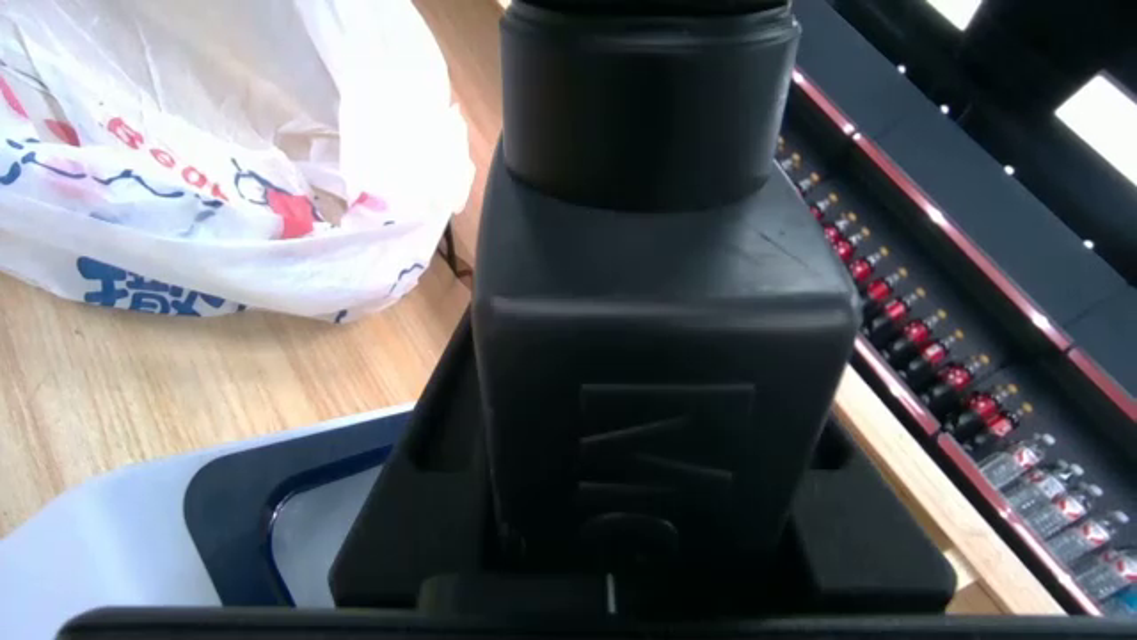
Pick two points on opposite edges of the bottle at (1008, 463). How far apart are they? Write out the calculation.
Physical size ≈ 19.9 cm
Edge pixels: (987, 478), (1048, 436)
Size in the image = sqrt((1048 - 987)^2 + (478 - 436)^2) = 74 px
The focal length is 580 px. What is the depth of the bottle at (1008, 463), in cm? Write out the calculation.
Distance = focal length * physical size / size in the image = 580 * 19.9 / 74 = 156.0 cm
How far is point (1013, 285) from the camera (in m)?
1.59
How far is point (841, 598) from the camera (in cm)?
6.5
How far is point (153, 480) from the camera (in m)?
0.10
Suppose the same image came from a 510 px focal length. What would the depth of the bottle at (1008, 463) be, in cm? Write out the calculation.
Distance = focal length * physical size / size in the image = 510 * 19.9 / 74 = 137.1 cm
